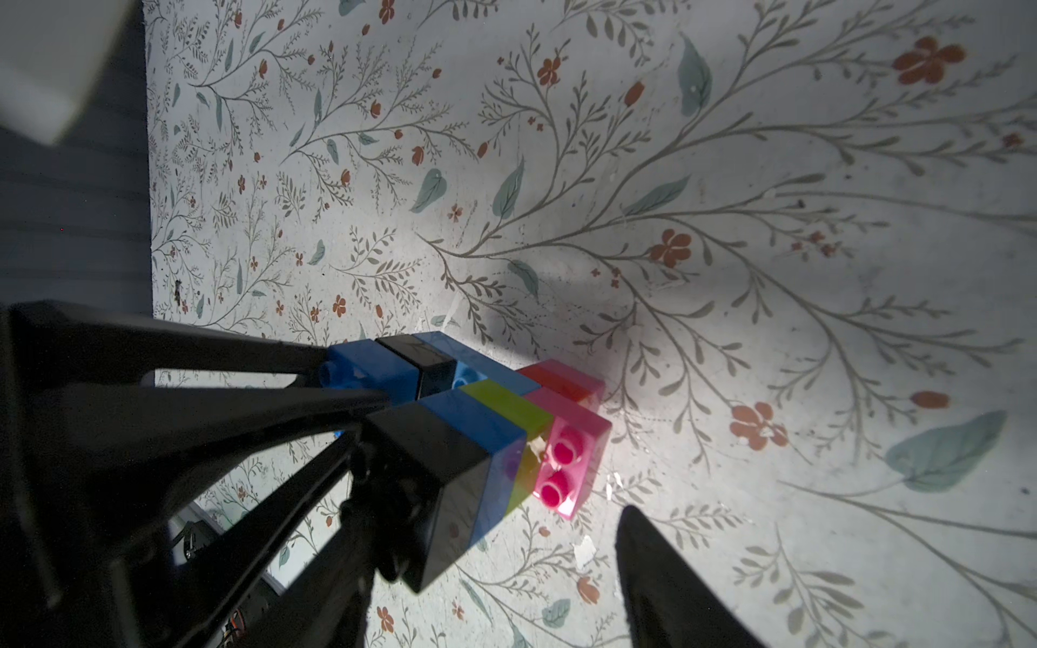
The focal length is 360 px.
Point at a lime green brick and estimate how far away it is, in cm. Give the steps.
Pixel: (487, 392)
Edges: (467, 384), (548, 432)
Span in the image = √((548 - 467)² + (432 - 384)²) = 94 px
Actual span ≈ 3.2 cm
Distance = focal length · actual span / span in the image = 360 · 3.2 / 94 = 12.3 cm
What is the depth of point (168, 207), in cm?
47.4
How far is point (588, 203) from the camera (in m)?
0.179
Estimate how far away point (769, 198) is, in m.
0.141
